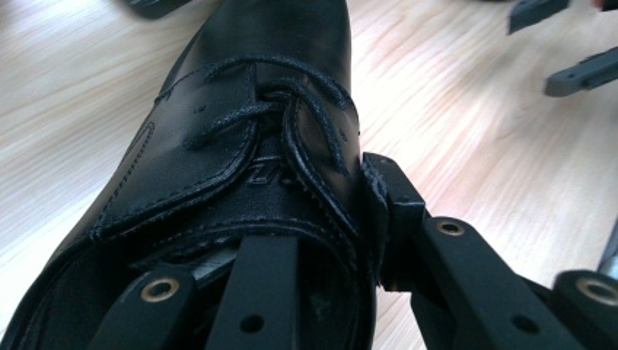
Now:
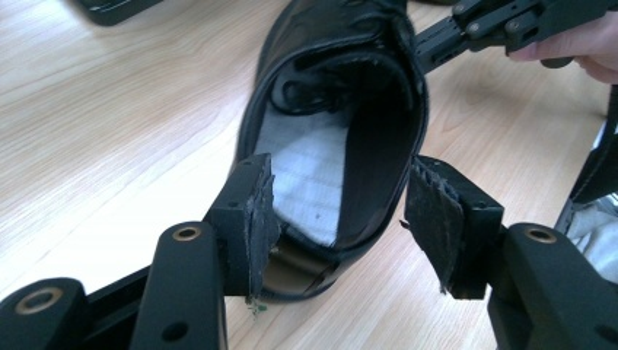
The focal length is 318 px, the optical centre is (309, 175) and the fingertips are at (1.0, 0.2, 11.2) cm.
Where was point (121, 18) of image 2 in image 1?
[166, 11]
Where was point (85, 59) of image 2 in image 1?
[130, 56]
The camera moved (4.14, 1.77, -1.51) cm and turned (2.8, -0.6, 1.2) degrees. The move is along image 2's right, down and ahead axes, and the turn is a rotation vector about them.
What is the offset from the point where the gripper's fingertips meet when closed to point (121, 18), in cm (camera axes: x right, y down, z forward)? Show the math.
Match in image 1: (166, 11)
Lens distortion: small
Without the rotation = (166, 11) rotated by (-2.8, 0.6, -1.2) degrees = (170, 34)
Parallax in x = 170 - 121 = 49 px
Pixels from centre = 170 - 309 = -139 px
Depth = (focal length * move right - pixels from centre * move ahead) / parallax = (318 * 4.14 - (-139) * (-1.51)) / 49 = (1316.52 - 209.89) / 49 = 1106.63 / 49 = 22.6 cm
Right of the camera: about -13.5 cm
Down from the camera: about -11.3 cm
From the fingertips = (right, down, depth) - fingertips = (-13.5, -11.3, 22.6) - (1.0, 0.2, 11.2) = (-14.5, -11.5, 11.4) cm
Would closing now pinch that exact spot? no
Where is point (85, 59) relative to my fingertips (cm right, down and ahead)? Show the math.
Match in image 1: (130, 56)
Lens distortion: small
Without the rotation = (130, 56) rotated by (-2.8, 0.6, -1.2) degrees = (135, 78)
Parallax in x = 135 - 85 = 50 px
Pixels from centre = 135 - 309 = -174 px
Depth = (focal length * move right - pixels from centre * move ahead) / parallax = (318 * 4.14 - (-174) * (-1.51)) / 50 = (1316.52 - 262.74) / 50 = 1053.78 / 50 = 21.1 cm
Right of the camera: about -15.0 cm
Down from the camera: about -7.8 cm
From the fingertips = (right, down, depth) - fingertips = (-15.0, -7.8, 21.1) - (1.0, 0.2, 11.2) = (-16.0, -8.0, 9.9) cm
Would closing now pinch that exact spot? no
